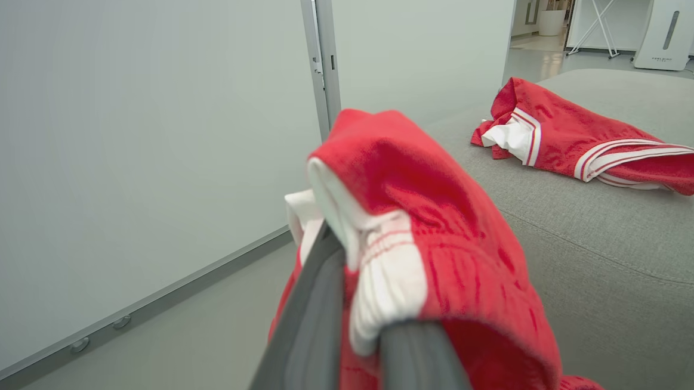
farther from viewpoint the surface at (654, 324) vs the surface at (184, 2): the surface at (184, 2)
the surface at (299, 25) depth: 63.7 cm
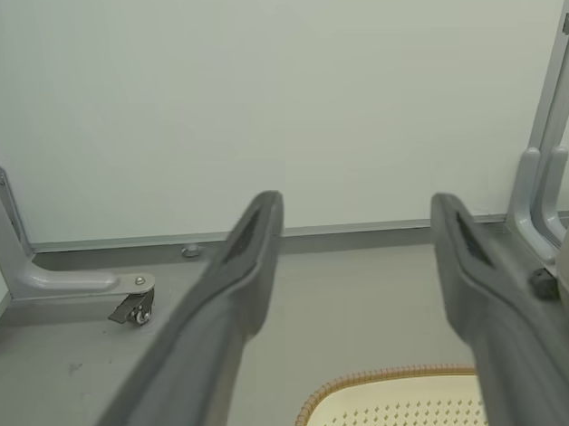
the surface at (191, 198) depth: 81.6 cm
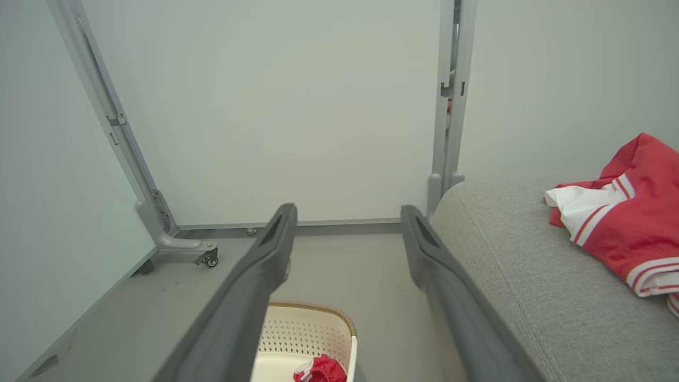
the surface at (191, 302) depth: 74.7 cm
